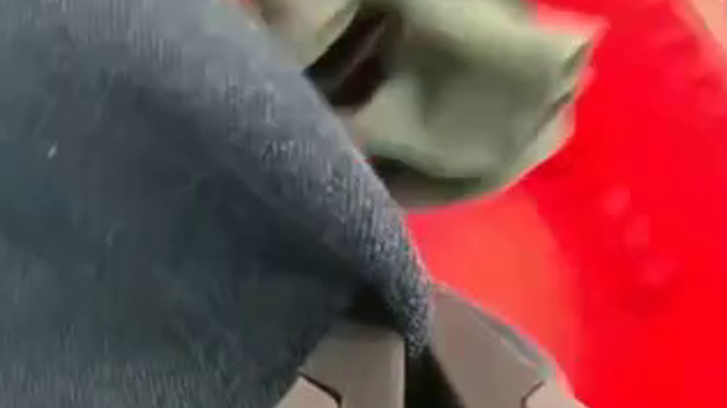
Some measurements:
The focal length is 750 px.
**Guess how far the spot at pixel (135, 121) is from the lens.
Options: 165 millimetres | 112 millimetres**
112 millimetres

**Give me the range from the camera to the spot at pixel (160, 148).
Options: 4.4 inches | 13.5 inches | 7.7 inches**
4.4 inches

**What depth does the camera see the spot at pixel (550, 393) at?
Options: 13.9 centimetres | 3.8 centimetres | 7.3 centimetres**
7.3 centimetres

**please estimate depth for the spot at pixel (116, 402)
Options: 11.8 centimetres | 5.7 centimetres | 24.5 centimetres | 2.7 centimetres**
11.8 centimetres

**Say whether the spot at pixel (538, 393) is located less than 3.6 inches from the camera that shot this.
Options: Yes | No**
Yes

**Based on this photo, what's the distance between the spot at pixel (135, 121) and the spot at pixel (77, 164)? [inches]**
0.5 inches.

